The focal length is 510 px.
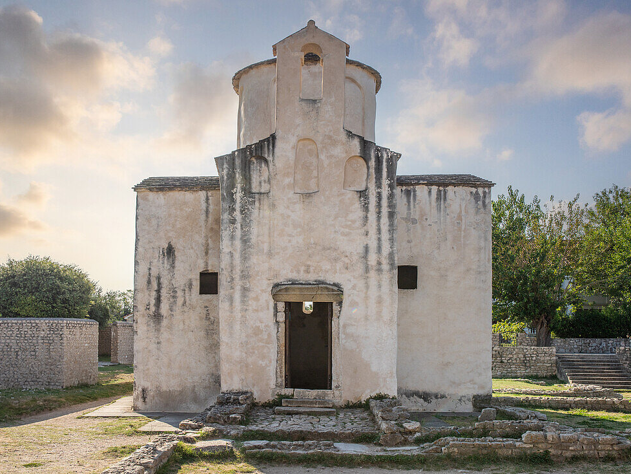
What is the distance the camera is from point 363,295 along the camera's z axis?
12577 mm

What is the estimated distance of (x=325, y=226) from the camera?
42.2 feet

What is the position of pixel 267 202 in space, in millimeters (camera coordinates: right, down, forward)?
(-1226, -867, 12910)

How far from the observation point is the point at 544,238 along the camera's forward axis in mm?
29180

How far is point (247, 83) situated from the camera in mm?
17275

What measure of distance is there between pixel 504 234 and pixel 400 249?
18685mm

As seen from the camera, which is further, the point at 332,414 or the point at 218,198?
the point at 218,198

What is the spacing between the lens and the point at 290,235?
12.9m

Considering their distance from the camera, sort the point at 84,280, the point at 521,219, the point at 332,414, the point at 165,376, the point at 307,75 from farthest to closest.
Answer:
the point at 521,219 → the point at 84,280 → the point at 307,75 → the point at 165,376 → the point at 332,414

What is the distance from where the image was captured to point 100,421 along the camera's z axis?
12.3m

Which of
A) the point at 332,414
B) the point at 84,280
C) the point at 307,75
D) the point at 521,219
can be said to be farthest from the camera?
the point at 521,219

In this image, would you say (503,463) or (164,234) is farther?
(164,234)

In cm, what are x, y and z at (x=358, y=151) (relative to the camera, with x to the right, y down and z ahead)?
(108, -216, 1300)

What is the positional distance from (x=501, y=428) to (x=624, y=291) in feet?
78.7

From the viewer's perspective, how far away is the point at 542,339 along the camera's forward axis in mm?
27667

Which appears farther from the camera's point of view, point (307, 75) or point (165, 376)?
point (307, 75)

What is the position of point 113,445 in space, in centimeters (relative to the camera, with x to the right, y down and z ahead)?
(-392, 403, 986)

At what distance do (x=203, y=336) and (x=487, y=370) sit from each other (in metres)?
7.72

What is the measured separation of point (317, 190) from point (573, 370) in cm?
1576

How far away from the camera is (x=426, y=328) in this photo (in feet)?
46.0

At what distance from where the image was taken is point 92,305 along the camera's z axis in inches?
1245

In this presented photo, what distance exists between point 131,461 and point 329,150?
8344 millimetres

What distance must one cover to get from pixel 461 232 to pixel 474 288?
1.56 meters
